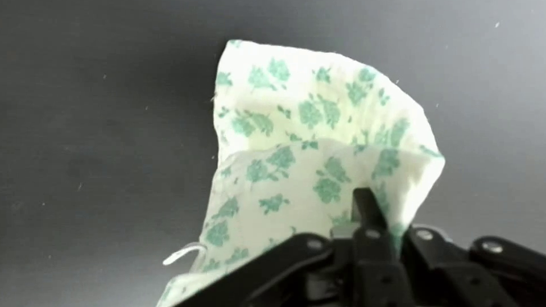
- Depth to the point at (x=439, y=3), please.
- around 25.4 cm
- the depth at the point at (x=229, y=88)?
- around 25.4 cm
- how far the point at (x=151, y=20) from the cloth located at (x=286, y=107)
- around 9.5 cm
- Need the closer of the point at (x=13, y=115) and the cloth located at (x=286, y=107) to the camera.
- the cloth located at (x=286, y=107)
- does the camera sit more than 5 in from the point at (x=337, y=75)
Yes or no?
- yes
